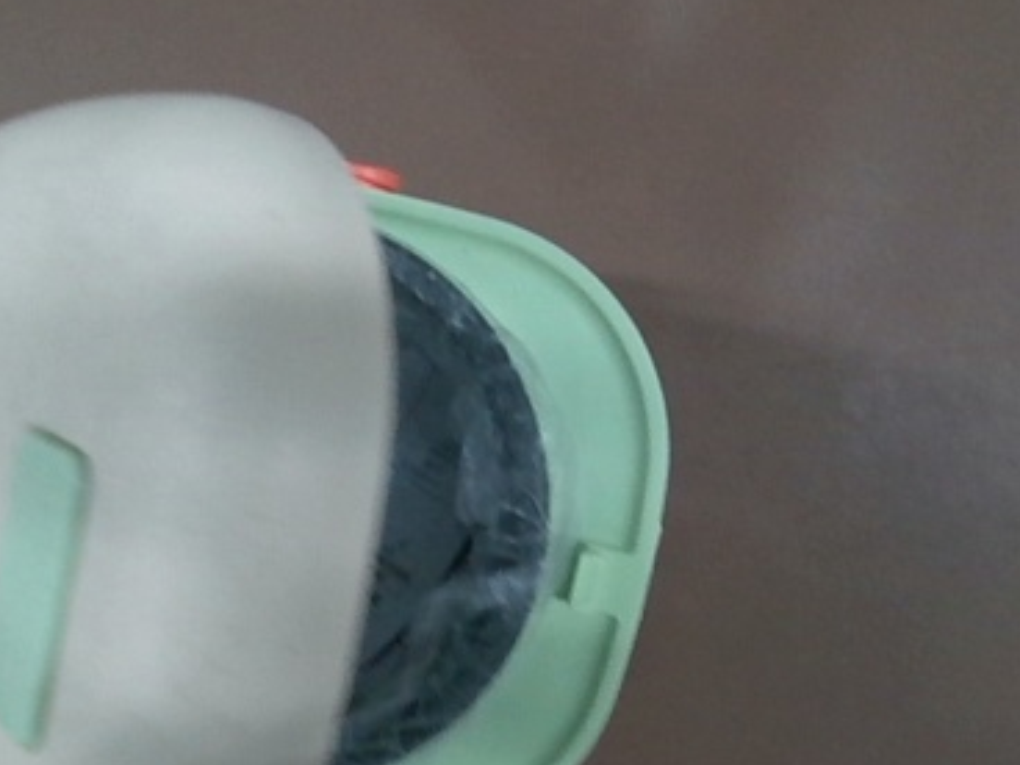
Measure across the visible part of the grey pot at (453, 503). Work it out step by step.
Physical span: about 9.0 cm
Edge pixels: (432, 741), (473, 305)
Span in the image = sqrt((473 - 432)^2 + (741 - 305)^2) = 438 px
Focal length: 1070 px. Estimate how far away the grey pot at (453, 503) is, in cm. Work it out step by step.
Depth = focal length * physical span / span in the image = 1070 * 9.0 / 438 = 22.0 cm
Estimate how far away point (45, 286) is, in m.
0.150
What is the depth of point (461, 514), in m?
0.215
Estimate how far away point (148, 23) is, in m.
0.429
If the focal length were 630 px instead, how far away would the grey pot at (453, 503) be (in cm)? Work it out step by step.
Depth = focal length * physical span / span in the image = 630 * 9.0 / 438 = 12.9 cm
